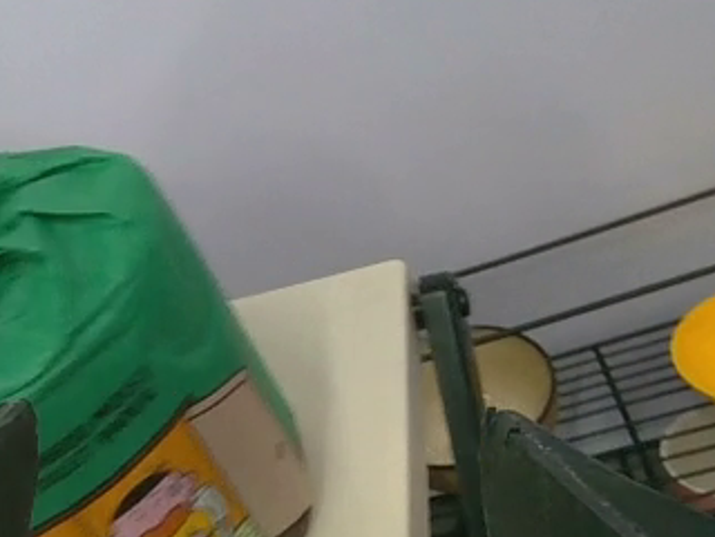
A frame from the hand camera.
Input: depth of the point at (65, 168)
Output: Looks like 8.8 inches.
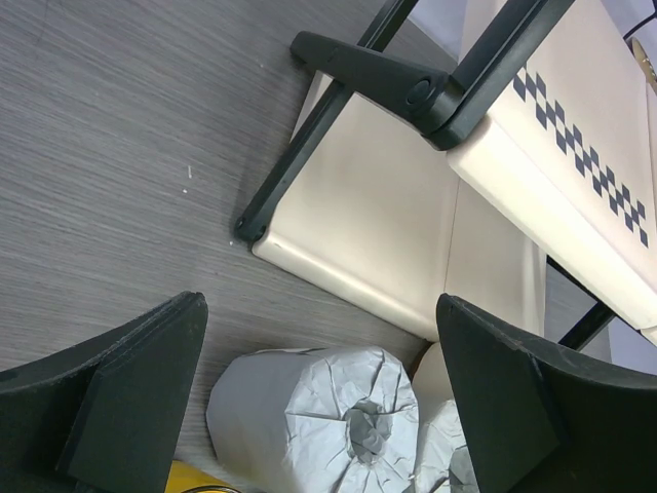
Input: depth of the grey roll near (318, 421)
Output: Looks like 8.7 inches.
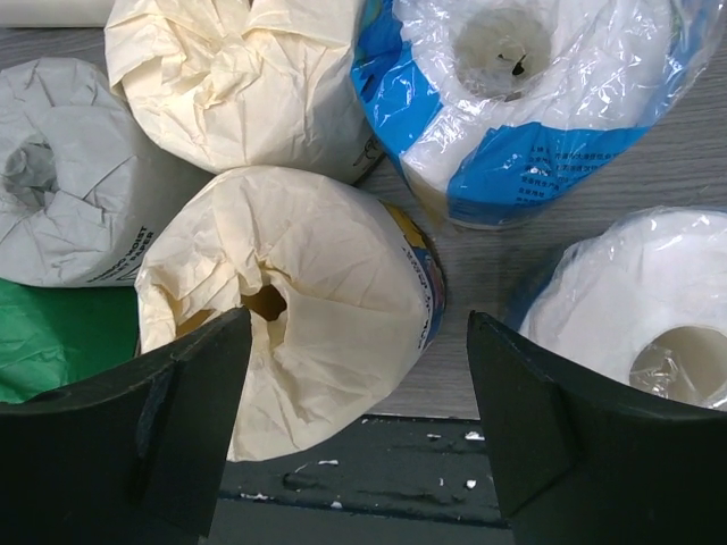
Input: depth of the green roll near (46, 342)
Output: Looks like 7.7 inches.
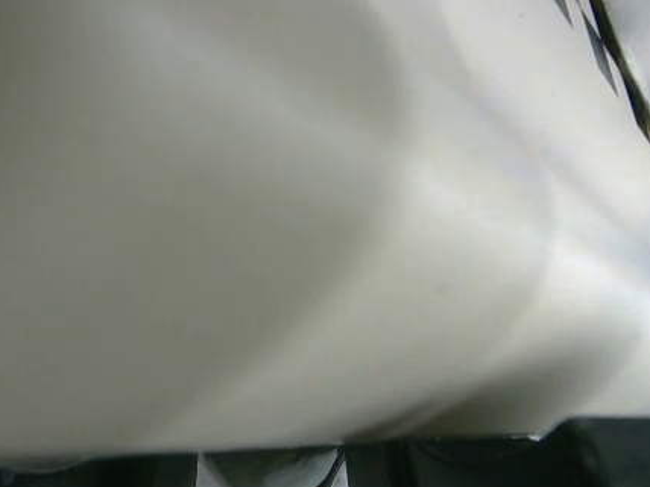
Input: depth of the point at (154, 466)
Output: Looks like 3.3 inches.
